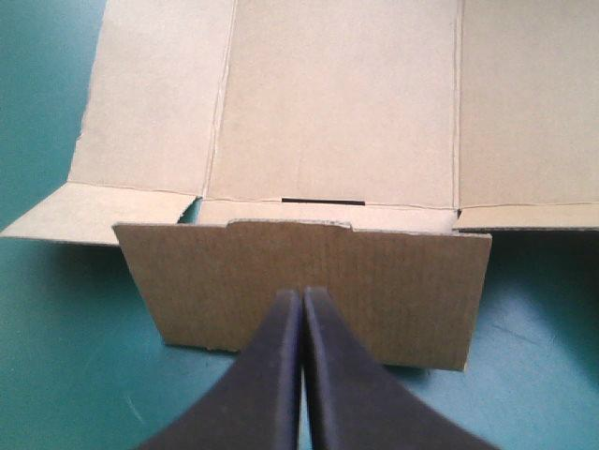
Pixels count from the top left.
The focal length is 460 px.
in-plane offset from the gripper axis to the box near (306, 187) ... 0.01 m to the right, 0.04 m down
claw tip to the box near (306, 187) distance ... 0.23 m
